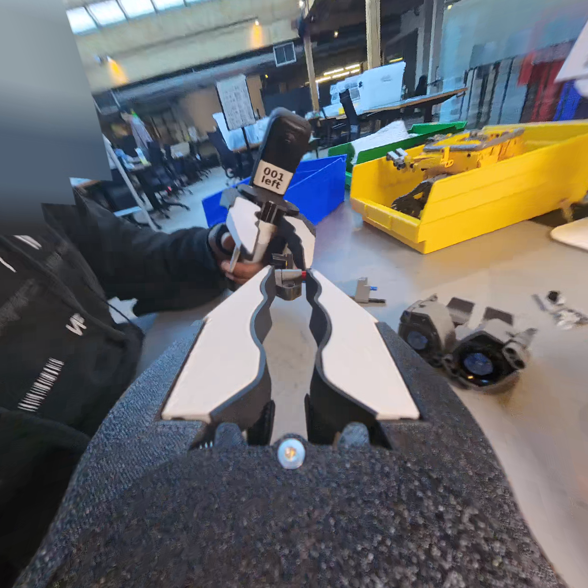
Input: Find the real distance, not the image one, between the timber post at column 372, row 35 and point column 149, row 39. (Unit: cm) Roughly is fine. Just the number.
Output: 426
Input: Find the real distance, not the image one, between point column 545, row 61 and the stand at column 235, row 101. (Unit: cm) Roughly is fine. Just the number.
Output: 442
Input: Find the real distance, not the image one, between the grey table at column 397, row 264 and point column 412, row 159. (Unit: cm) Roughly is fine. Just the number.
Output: 18
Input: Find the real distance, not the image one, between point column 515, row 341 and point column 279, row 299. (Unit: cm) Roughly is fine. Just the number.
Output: 25
